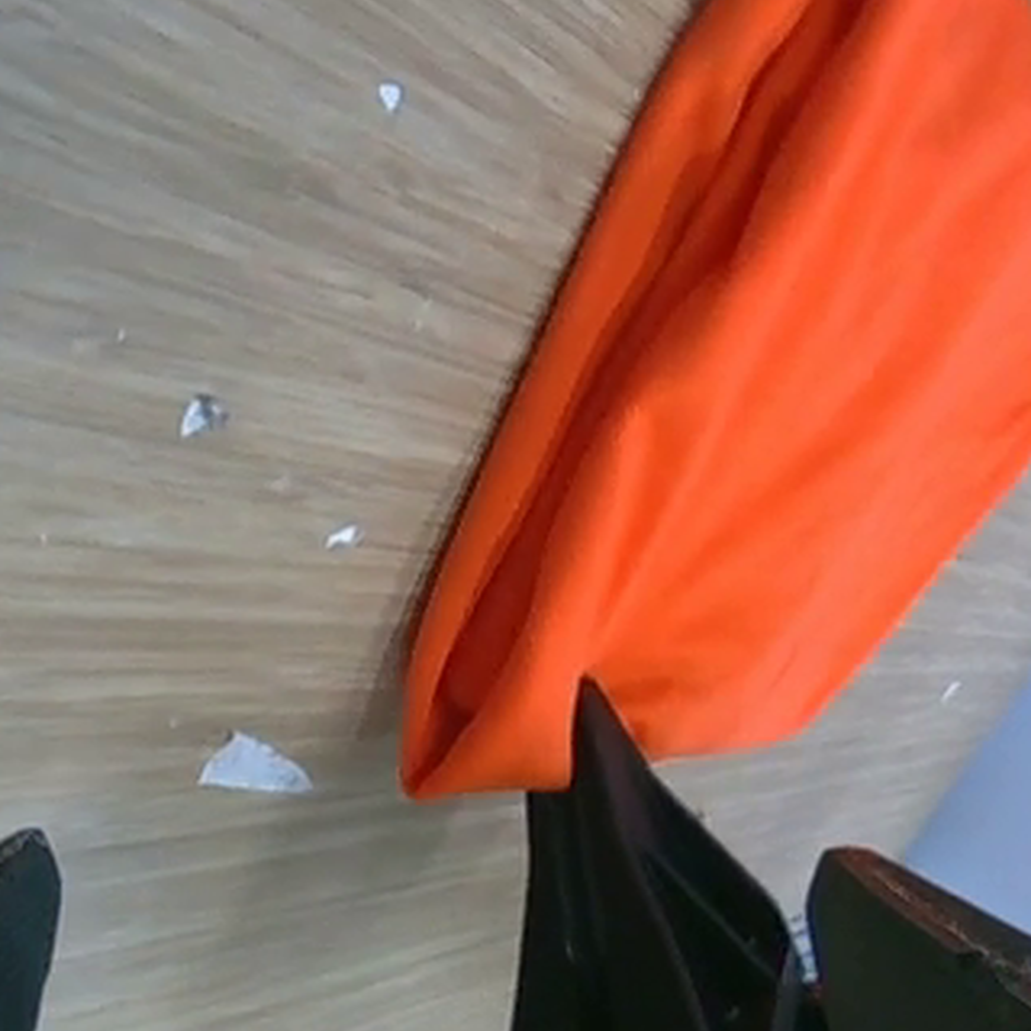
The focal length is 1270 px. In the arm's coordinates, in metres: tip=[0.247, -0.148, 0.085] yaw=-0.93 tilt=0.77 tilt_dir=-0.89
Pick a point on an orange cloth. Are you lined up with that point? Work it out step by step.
Orange cloth: at (871, 240)
Spot straight below the gripper: (77, 535)
Offset right in the image ≈ 0.165 m
Offset up in the image ≈ -0.003 m
Image right, in the arm's axes = (cos(yaw), sin(yaw)) = (cos(-0.93), sin(-0.93)) = (0.598, -0.802)
Image up, in the arm's axes = (-sin(yaw), cos(yaw)) = (0.802, 0.598)
Move = offset right × image right + offset up × image up = 0.165 × (0.598, -0.802) + (-0.003) × (0.802, 0.598) = (0.096, -0.134) m
Target = tip + move = (0.247, -0.148) + (0.096, -0.134) = (0.343, -0.282) m
Distance to move = √(0.096² + (-0.134)²) = 0.165 m
Lined up (within 0.02 m)? 0.165 ≥ 0.02, so no
